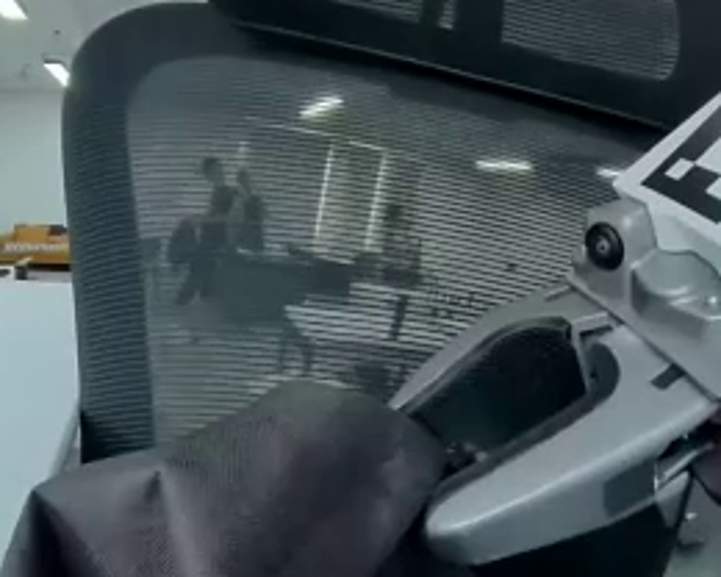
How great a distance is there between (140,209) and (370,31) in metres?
0.183

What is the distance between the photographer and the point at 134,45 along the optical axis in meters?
0.244

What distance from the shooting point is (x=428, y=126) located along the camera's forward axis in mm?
283

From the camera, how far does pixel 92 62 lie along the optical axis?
236 mm

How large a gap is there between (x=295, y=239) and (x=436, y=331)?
0.106 meters

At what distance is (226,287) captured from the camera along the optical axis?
0.248 m

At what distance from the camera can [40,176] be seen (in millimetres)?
4715

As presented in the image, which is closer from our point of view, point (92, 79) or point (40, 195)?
point (92, 79)

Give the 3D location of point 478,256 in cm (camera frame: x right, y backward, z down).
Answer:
(7.6, -28.4, -2.2)

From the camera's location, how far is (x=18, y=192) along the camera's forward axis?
457.7cm

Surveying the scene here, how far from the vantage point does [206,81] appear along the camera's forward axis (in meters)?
0.257

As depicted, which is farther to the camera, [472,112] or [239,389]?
[472,112]

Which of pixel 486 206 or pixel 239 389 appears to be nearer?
pixel 239 389

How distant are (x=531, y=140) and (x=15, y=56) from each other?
18.747 ft

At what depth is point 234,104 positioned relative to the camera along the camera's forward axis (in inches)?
10.31

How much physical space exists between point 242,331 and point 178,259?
60 millimetres

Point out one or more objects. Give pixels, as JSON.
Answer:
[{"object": "tall mesh backrest", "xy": [345, 209]}, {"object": "bag", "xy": [306, 514]}]

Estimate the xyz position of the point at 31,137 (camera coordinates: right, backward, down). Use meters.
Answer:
(-4.117, -4.592, -2.299)
